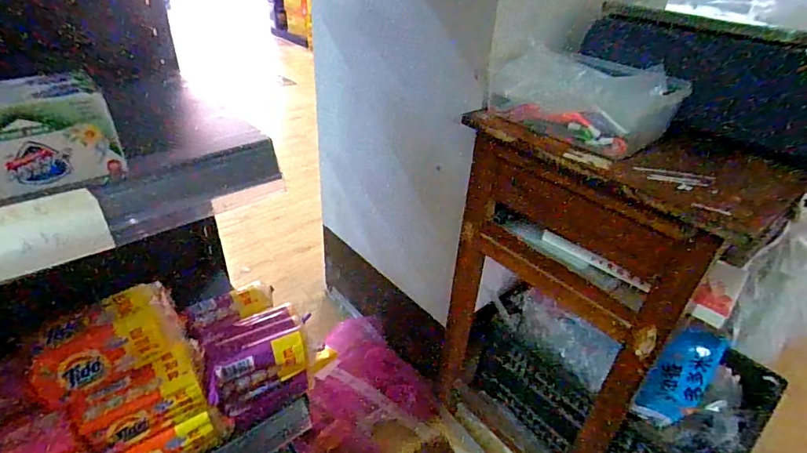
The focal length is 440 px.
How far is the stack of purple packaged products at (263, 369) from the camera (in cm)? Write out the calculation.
Edge pixels: (256, 314), (256, 424)
Physical size ≈ 13.7 cm
Size in the image = 424 − 314 = 110 px
Distance from the camera = focal length × physical size ÷ size in the image = 440 × 13.7 ÷ 110 = 54.8 cm
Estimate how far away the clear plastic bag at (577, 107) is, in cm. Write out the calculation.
Edge pixels: (489, 83), (674, 115)
Physical size ≈ 25.6 cm
Size in the image = √((674 − 489)² + (115 − 83)²) = 188 px
Distance from the camera = focal length × physical size ÷ size in the image = 440 × 25.6 ÷ 188 = 59.9 cm
